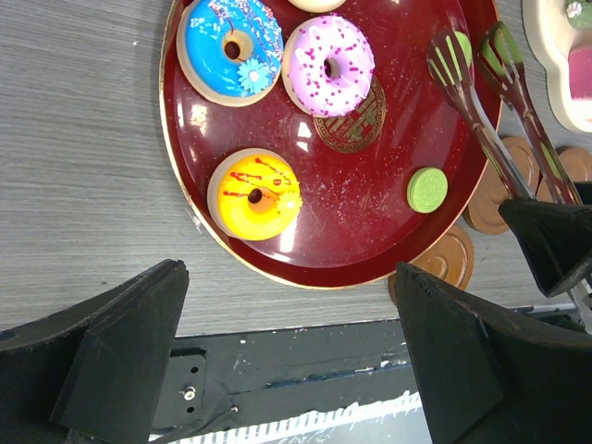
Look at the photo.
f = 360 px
[request] Would you mind estimating how wide the yellow donut at <253, 189> is, in inches? Tell me briefly.
[reply] Probably around 2.6 inches.
[request] Does the green macaron at <428, 184> or the yellow donut at <253, 189> sit farther from the camera? Answer in a sentence.
[reply] The green macaron is the more distant one.
[request] Which is closer to where the photo was taken from, the gold emblem at <350, 133> or the blue donut at <215, 20>? Answer in a sentence.
[reply] The blue donut is in front.
